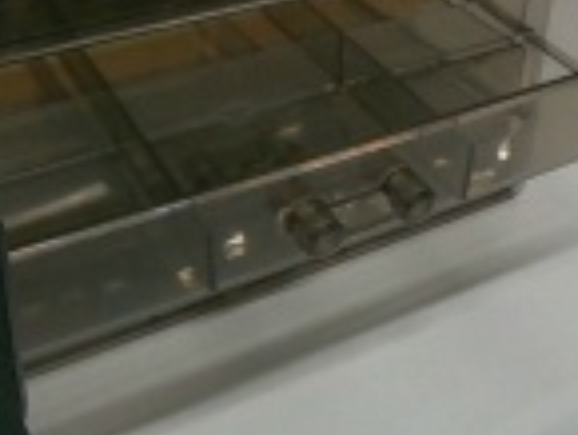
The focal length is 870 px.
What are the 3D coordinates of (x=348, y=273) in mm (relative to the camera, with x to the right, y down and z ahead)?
(22, 20, 312)

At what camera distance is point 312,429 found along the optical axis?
0.259 meters

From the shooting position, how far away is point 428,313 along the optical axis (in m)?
0.294

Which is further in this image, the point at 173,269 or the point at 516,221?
the point at 516,221

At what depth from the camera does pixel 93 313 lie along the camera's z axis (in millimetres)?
190

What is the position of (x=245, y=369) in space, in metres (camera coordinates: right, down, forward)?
(-0.013, 0.048, 0.279)

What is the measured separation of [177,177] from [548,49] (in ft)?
0.435

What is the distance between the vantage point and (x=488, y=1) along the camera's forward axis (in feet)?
0.914

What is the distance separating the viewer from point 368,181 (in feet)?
0.665

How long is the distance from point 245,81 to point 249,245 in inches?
3.00

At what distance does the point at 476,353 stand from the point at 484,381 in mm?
12

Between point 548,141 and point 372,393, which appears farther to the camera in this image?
point 372,393

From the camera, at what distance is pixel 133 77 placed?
0.800 ft

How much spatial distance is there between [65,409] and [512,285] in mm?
155

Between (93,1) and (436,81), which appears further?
(436,81)

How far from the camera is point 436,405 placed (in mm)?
263

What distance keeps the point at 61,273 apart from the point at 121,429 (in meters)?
0.096

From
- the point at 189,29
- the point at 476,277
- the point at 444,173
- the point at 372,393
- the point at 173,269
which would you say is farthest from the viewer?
the point at 476,277

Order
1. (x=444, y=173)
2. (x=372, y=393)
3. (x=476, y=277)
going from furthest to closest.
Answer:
(x=476, y=277) > (x=372, y=393) > (x=444, y=173)

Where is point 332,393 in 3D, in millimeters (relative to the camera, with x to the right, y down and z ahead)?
(14, 55, 269)

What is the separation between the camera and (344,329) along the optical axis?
29.0 cm

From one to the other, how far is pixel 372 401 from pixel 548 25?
0.442 feet

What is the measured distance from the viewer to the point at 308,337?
288mm
